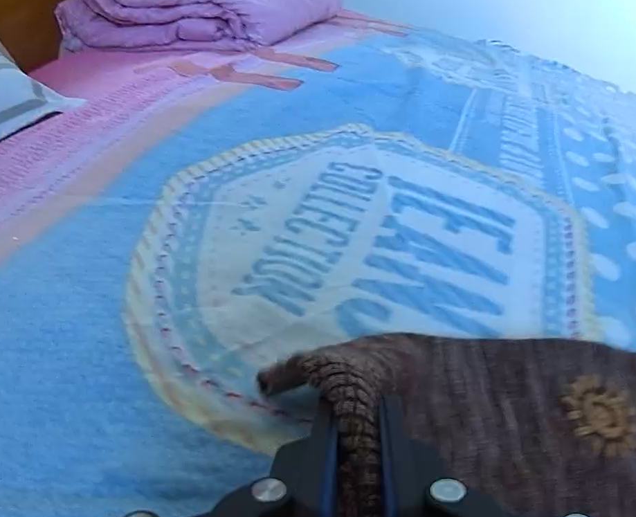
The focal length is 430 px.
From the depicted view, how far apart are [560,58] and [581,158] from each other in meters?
1.617

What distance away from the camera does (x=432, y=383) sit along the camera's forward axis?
197 mm

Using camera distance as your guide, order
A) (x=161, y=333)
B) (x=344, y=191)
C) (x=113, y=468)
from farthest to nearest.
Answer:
1. (x=344, y=191)
2. (x=161, y=333)
3. (x=113, y=468)

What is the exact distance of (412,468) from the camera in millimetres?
77

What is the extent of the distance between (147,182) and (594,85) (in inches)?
42.36

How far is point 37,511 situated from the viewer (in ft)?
0.412

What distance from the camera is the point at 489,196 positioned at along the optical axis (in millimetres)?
333

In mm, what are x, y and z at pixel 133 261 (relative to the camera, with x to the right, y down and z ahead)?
(-117, 0, 250)

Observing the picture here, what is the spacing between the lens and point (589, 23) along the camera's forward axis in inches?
56.00

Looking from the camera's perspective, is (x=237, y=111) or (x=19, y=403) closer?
(x=19, y=403)

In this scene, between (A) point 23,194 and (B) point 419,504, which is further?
(A) point 23,194

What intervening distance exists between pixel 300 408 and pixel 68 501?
115mm

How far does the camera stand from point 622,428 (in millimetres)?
173

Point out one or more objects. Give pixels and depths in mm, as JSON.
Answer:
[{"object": "bedspread", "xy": [93, 369], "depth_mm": 187}]

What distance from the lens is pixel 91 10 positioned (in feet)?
2.139

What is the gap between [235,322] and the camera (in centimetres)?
22.2

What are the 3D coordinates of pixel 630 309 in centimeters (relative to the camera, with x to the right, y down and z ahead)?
(22.9, 3.2, 24.9)

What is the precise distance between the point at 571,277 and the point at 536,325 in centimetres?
6.7
